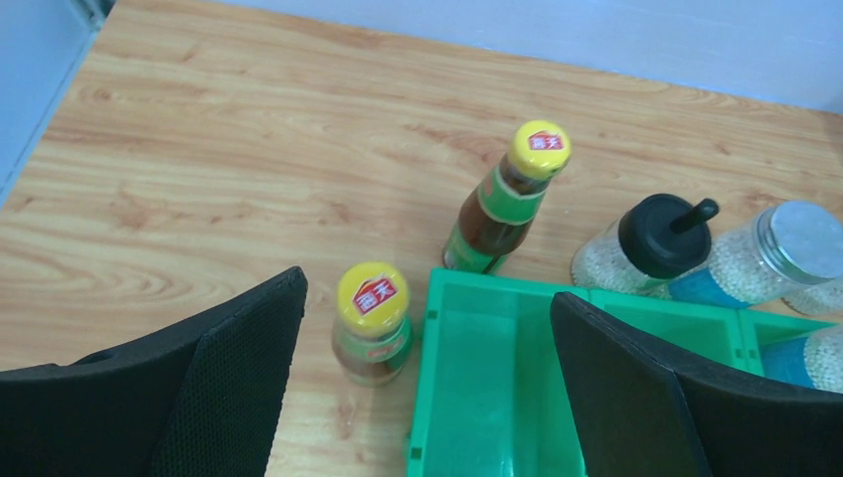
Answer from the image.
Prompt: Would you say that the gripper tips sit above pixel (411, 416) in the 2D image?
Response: yes

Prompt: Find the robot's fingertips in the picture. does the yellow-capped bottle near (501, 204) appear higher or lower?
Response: higher

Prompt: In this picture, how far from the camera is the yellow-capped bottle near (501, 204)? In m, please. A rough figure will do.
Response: 0.27 metres

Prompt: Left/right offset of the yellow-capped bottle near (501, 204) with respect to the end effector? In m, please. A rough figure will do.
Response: right 0.04 metres

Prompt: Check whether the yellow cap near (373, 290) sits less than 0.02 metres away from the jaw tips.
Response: no

